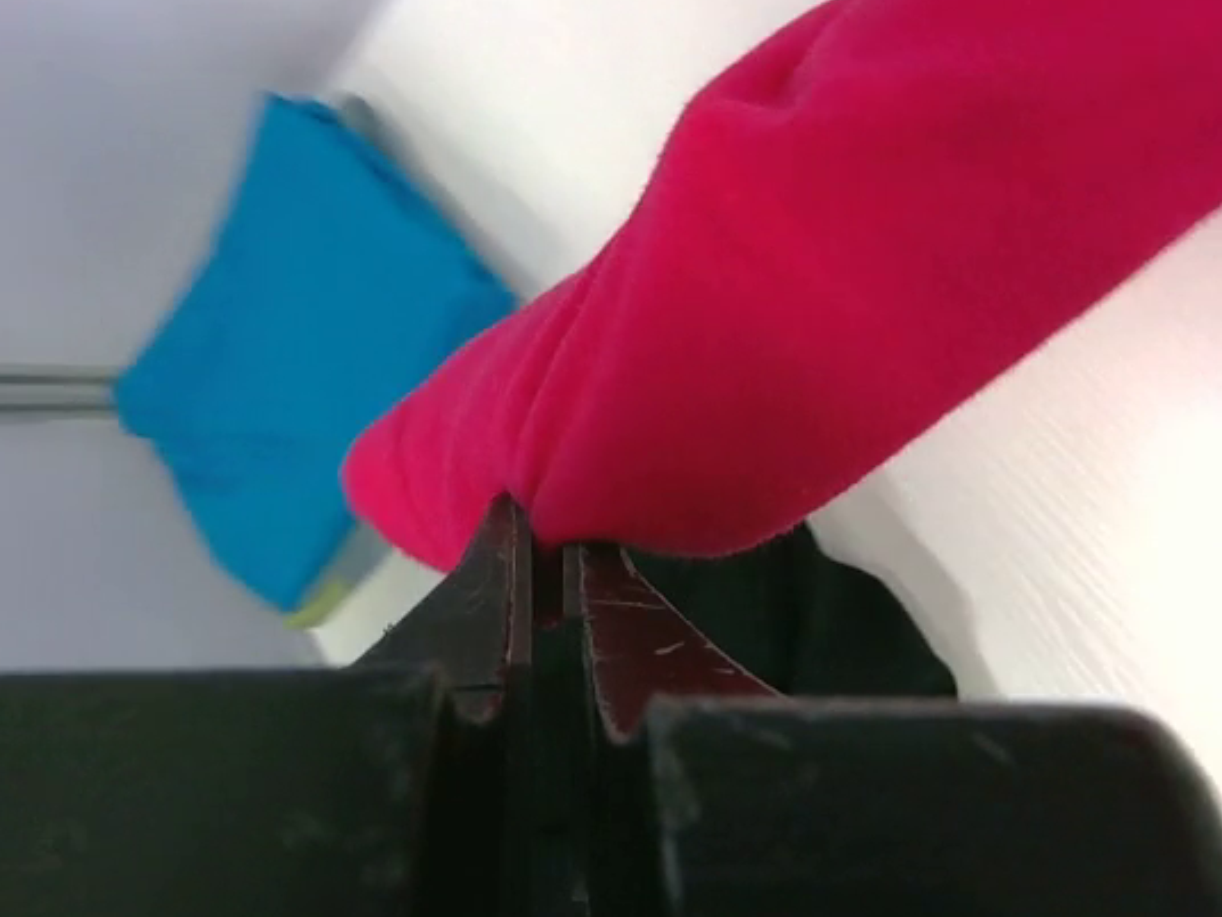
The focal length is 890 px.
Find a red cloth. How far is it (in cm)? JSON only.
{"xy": [960, 149], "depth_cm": 10.0}
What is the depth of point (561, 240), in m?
0.489
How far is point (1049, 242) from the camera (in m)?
0.101
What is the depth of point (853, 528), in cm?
40.4
